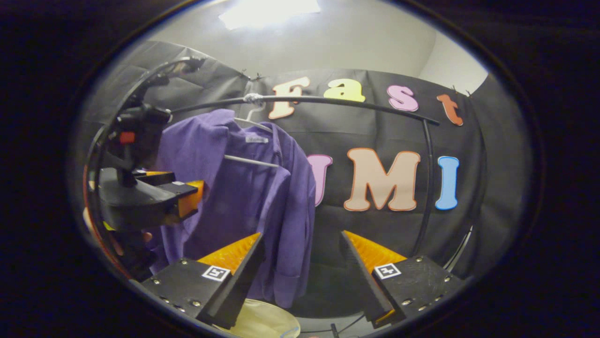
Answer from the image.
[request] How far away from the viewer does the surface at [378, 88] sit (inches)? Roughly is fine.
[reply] Approximately 27 inches
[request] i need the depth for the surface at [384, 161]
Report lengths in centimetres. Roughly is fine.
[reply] Approximately 58 centimetres
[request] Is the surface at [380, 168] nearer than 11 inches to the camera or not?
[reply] No
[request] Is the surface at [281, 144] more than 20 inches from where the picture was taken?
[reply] No
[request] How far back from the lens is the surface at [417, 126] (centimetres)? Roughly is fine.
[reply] Approximately 56 centimetres
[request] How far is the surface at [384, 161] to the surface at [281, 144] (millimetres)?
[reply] Approximately 480 millimetres
